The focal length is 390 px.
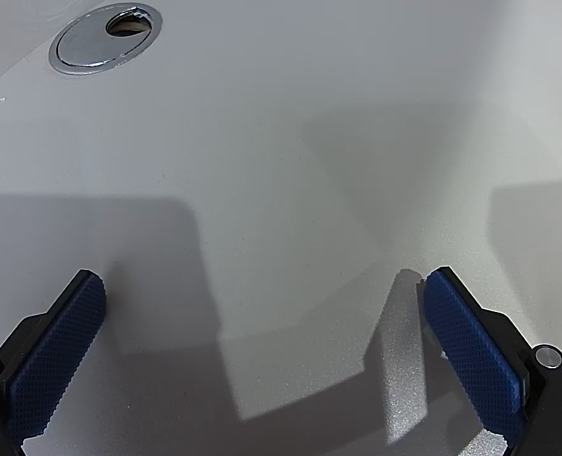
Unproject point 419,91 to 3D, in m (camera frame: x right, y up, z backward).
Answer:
(0.058, 0.056, -0.148)

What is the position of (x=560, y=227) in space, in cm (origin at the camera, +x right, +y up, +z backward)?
(10.3, -0.4, -11.7)

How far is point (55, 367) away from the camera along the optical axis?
75 millimetres

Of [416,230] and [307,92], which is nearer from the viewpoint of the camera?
[416,230]

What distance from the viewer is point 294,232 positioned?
4.63 inches

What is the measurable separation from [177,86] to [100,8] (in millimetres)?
99

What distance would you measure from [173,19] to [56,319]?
0.160 metres

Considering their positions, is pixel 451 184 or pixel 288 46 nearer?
pixel 451 184

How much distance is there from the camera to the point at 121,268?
11.1cm

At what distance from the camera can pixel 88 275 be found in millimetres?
98

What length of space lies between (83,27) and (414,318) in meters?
0.209

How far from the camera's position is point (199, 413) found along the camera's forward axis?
3.64 inches

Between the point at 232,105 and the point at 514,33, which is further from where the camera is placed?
the point at 514,33

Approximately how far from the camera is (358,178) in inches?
5.00

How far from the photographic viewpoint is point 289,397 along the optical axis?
0.312ft

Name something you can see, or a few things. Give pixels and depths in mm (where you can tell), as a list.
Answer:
- round metal cable grommet (105,35)
- white bench (328,57): 158 mm

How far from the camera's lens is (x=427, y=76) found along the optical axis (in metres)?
0.154

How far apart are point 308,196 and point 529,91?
0.420 feet
